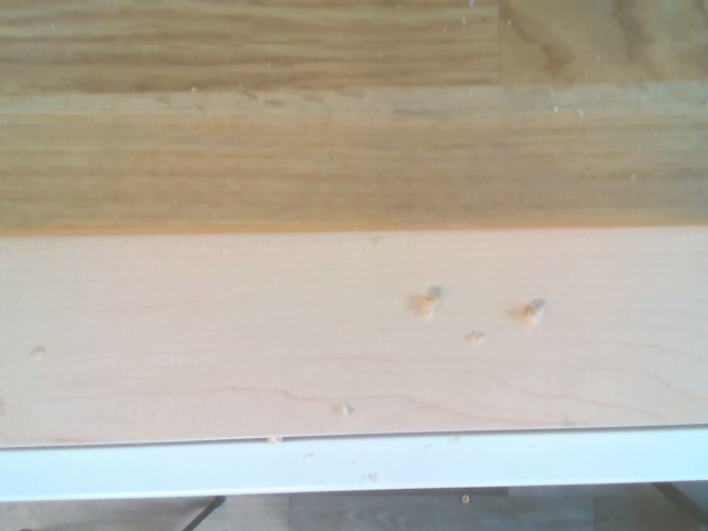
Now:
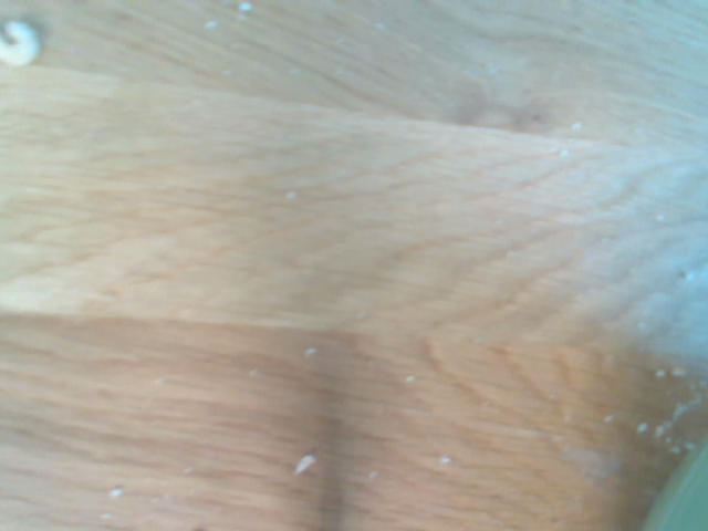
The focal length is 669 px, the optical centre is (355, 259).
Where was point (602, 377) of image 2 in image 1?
out of view
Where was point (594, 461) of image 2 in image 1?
out of view
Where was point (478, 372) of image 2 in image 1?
out of view
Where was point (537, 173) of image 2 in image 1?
out of view
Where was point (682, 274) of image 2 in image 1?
out of view
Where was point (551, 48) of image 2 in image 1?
out of view
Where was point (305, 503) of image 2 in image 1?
out of view
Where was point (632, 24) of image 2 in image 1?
out of view
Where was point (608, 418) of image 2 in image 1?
out of view
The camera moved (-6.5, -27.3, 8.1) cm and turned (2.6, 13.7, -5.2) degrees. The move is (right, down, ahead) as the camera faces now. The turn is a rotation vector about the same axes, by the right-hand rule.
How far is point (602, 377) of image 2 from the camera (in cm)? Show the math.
Same point in image 1: out of view, so can't triangulate
Depth ≈ 15.0 cm
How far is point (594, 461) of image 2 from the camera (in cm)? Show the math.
Same point in image 1: out of view, so can't triangulate
Depth ≈ 14.8 cm
